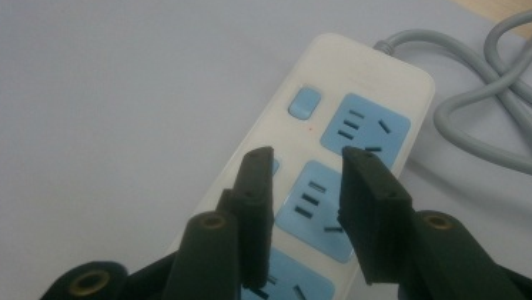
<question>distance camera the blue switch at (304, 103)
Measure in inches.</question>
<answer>6.1 inches.</answer>
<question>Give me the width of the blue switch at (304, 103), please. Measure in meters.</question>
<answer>0.012 meters.</answer>
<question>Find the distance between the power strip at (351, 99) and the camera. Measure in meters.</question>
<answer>0.155 meters.</answer>
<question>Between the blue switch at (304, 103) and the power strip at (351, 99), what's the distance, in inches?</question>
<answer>0.9 inches.</answer>
